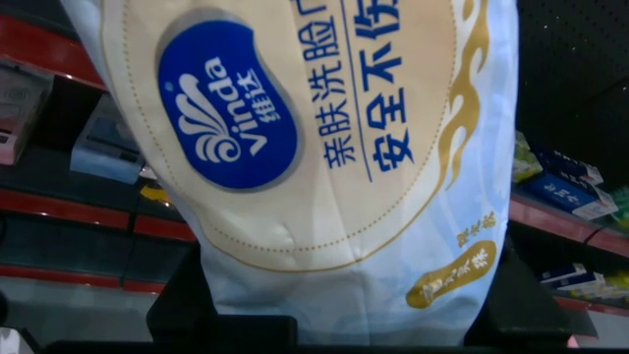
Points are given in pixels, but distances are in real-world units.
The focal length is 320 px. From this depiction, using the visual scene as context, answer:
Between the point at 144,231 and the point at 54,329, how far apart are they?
515mm

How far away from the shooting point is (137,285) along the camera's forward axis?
94.3cm

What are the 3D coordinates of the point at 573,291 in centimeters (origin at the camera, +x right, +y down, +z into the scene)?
(96.5, 42.3, 118.7)

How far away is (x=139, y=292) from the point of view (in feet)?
3.24

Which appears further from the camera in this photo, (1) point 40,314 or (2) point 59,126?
(1) point 40,314

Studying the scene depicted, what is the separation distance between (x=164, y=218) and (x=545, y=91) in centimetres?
89.6

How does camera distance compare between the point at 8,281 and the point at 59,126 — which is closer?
the point at 59,126

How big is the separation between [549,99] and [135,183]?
3.127 feet

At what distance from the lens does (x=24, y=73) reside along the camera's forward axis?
24.27 inches

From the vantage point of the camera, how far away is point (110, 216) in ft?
2.09

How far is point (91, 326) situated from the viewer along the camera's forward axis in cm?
90.6

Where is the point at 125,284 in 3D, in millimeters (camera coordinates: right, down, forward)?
(-559, 313, 932)

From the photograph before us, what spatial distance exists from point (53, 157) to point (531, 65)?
991 millimetres

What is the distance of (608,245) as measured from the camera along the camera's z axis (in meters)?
0.71

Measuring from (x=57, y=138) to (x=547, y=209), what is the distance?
0.96m

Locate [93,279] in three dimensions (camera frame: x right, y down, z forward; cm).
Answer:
(-62.1, 28.5, 88.7)

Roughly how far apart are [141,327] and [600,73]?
4.459ft

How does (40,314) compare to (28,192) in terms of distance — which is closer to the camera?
(28,192)

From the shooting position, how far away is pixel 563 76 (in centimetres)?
69.6

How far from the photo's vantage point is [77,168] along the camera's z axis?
24.31 inches

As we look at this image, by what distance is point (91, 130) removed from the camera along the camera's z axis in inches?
24.66
